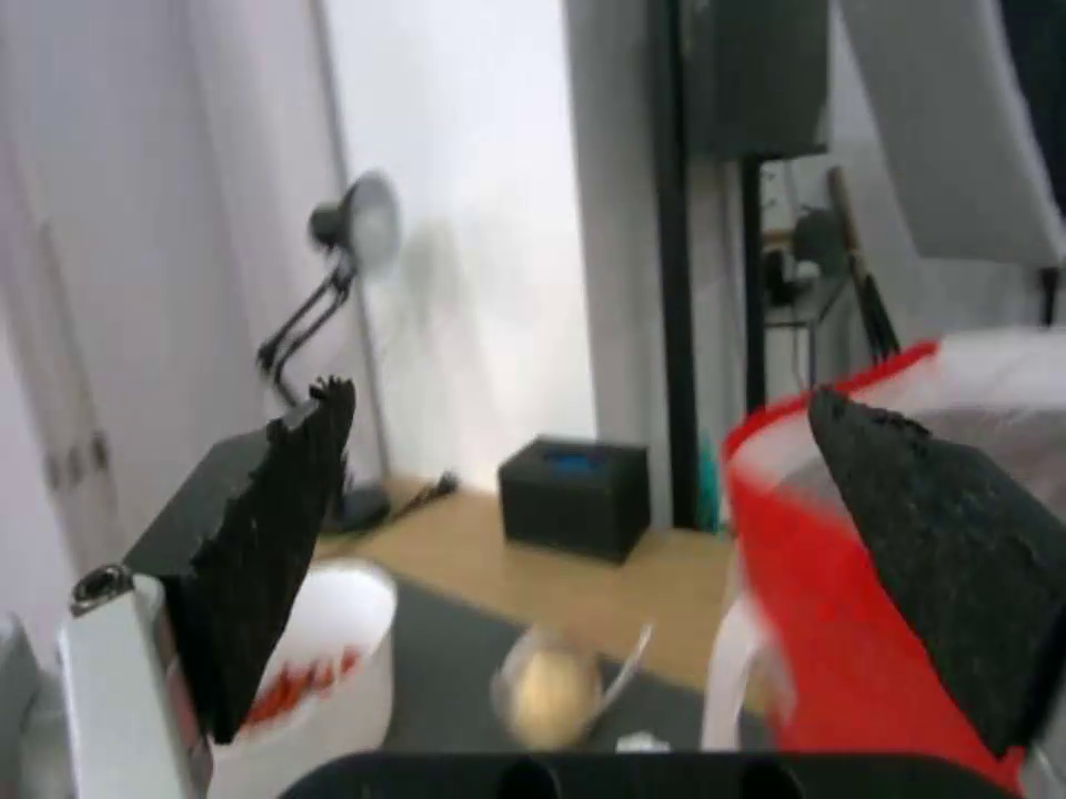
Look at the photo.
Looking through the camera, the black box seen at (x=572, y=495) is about 767 millimetres away.
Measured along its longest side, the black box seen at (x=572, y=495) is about 227 millimetres.
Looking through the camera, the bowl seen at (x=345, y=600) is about 615 millimetres away.
